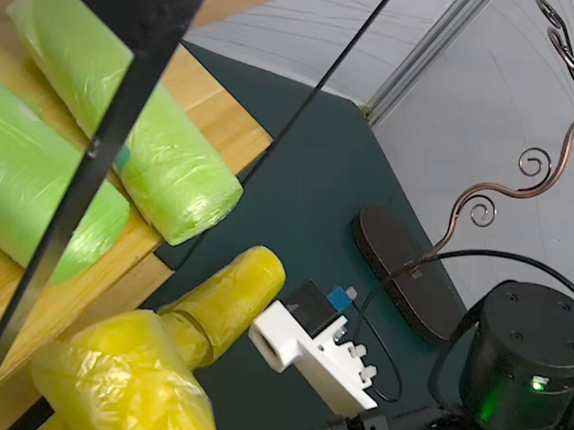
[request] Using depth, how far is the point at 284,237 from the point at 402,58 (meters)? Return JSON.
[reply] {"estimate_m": 0.510}
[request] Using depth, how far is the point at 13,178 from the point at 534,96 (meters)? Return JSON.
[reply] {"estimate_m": 0.805}
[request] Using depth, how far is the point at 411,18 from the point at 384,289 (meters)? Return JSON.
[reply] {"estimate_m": 0.473}
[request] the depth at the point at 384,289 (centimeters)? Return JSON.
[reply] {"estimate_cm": 71.3}
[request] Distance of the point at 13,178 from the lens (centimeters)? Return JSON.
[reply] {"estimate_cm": 22.3}
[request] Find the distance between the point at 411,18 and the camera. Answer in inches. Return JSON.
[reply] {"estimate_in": 37.4}
